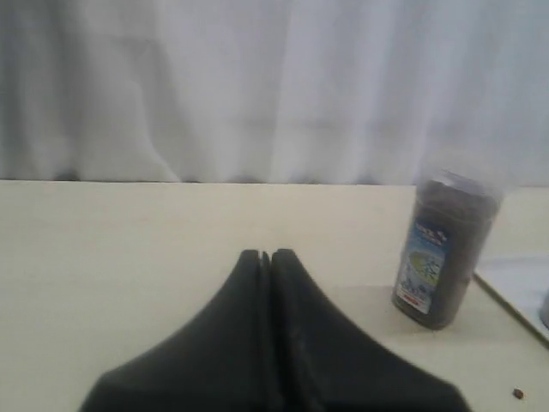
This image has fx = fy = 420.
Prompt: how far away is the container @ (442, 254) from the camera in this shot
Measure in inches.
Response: 15.9 inches

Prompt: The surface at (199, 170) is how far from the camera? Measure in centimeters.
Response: 68.7 centimeters

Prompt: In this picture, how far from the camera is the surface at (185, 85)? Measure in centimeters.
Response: 61.9 centimeters

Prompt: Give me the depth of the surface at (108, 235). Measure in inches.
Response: 20.7 inches

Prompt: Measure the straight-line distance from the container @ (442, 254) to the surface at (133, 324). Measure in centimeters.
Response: 29.7 centimeters

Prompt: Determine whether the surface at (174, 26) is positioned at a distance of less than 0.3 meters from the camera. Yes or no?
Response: No

